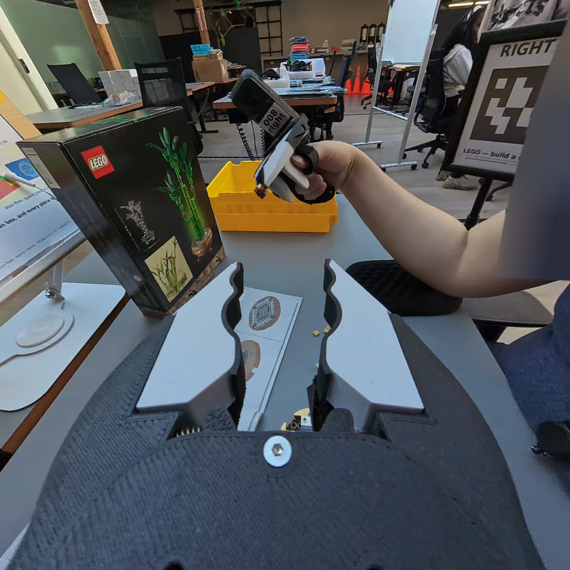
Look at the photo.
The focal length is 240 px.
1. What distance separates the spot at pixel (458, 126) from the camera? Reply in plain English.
From the lens, the spot at pixel (458, 126) is about 69.0 cm away.
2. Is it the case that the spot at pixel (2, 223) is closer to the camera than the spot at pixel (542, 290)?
yes
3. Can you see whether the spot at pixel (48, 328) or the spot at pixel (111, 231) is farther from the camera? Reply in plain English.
Of the spot at pixel (48, 328) and the spot at pixel (111, 231), the one farther from the camera is the spot at pixel (48, 328).
